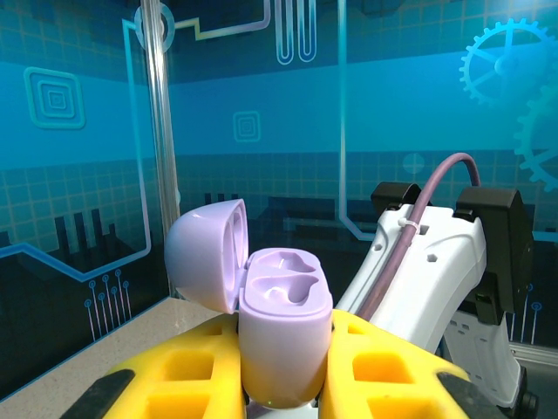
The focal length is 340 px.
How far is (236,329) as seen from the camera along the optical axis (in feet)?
0.255

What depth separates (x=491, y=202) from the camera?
0.198 m

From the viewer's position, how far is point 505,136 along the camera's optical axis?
0.655 meters

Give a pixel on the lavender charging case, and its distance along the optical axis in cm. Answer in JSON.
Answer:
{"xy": [283, 337], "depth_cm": 6.4}

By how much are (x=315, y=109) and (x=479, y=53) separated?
340 millimetres

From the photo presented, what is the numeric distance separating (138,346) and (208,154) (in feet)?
1.631

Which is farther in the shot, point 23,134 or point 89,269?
point 89,269

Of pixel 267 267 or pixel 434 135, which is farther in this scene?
pixel 434 135

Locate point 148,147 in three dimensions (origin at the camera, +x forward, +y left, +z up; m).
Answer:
(0.926, 0.356, 0.167)

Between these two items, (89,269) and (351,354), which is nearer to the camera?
(351,354)

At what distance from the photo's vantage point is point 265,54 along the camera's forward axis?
80.1cm

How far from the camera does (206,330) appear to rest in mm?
77

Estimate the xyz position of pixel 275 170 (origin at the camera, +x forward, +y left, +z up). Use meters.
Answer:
(0.855, 0.010, 0.096)

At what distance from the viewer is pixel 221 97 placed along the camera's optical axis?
2.848 ft

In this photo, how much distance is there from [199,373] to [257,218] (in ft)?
2.740

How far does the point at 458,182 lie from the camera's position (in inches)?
27.51

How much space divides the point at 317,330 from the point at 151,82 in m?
0.976

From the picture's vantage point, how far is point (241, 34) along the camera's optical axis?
81.3cm
